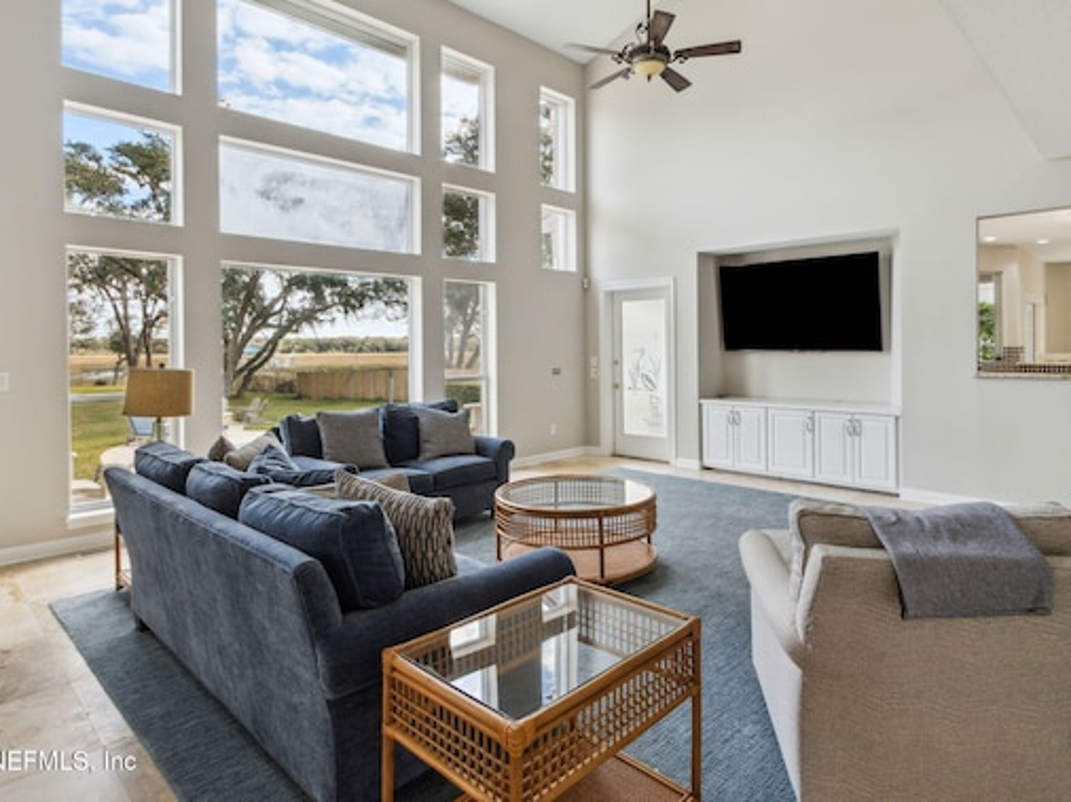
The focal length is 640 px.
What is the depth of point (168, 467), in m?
2.850
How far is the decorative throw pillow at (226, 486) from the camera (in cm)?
243.9
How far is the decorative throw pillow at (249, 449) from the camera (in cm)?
329.9
